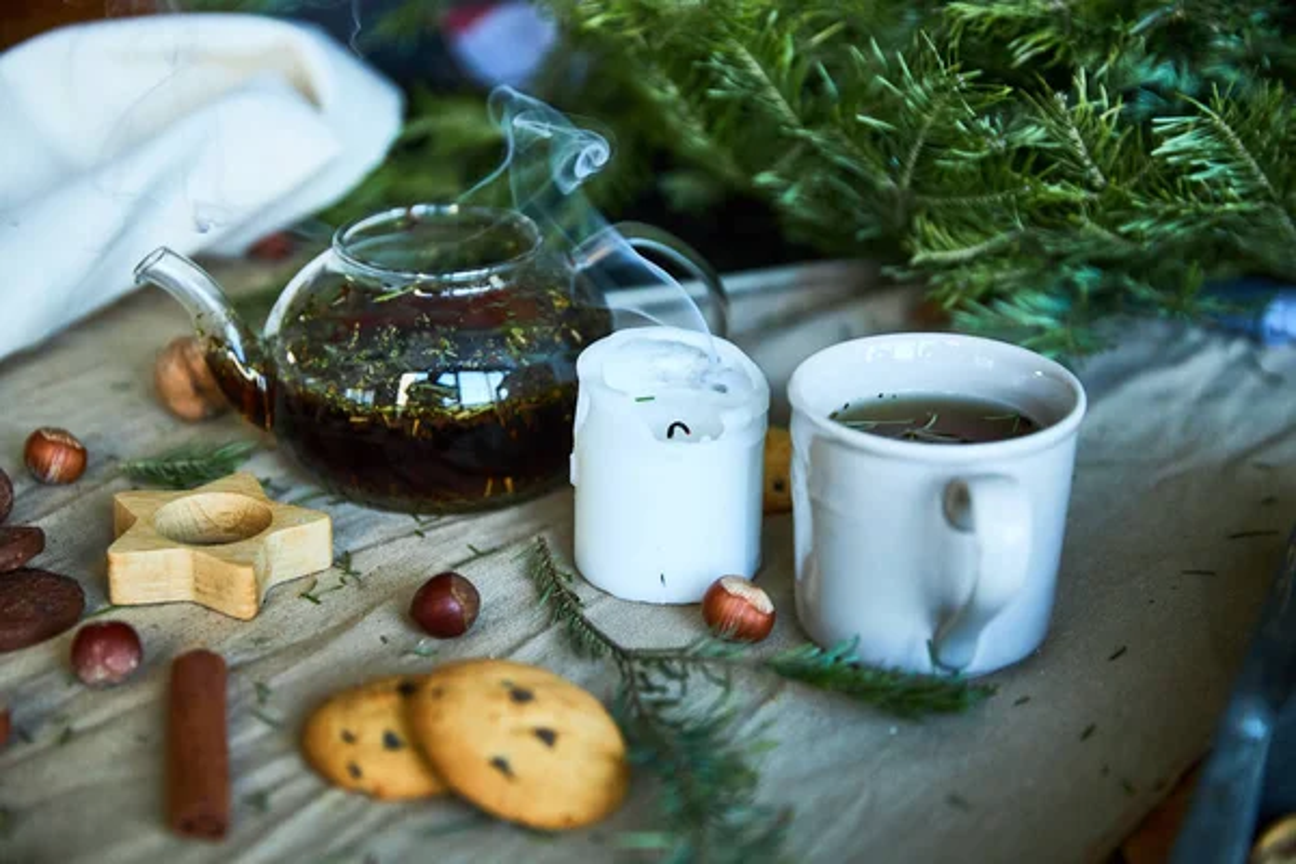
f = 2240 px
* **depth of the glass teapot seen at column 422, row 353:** 705 mm.
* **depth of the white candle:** 667 mm.
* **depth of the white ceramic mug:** 623 mm.
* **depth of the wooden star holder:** 702 mm.
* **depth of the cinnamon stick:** 607 mm.
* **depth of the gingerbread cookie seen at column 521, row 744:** 588 mm.
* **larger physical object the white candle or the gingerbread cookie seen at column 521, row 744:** The white candle.
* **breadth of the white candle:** 58 mm.
